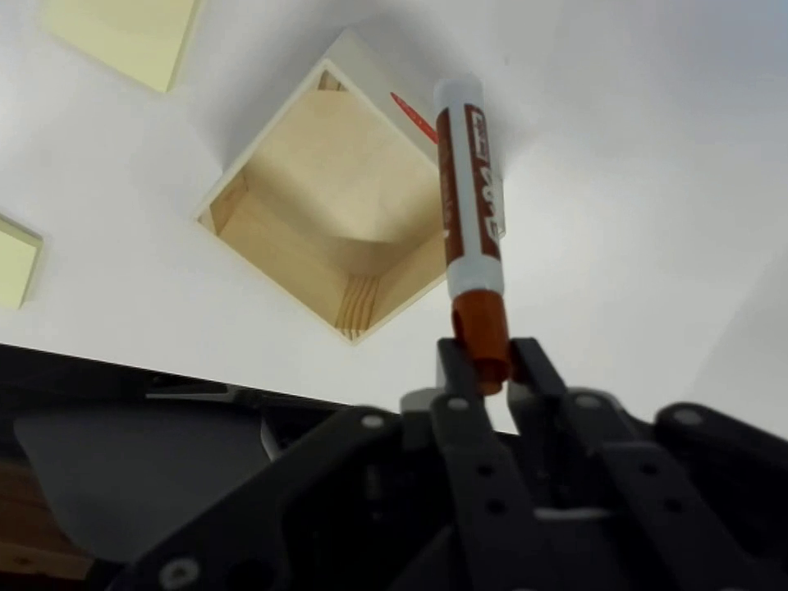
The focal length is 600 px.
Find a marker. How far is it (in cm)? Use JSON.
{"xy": [473, 268], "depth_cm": 17.4}
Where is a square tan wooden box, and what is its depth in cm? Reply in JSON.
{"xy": [323, 203], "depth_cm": 40.5}
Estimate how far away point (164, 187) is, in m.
0.420
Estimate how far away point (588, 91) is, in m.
0.340
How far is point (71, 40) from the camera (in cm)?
35.0
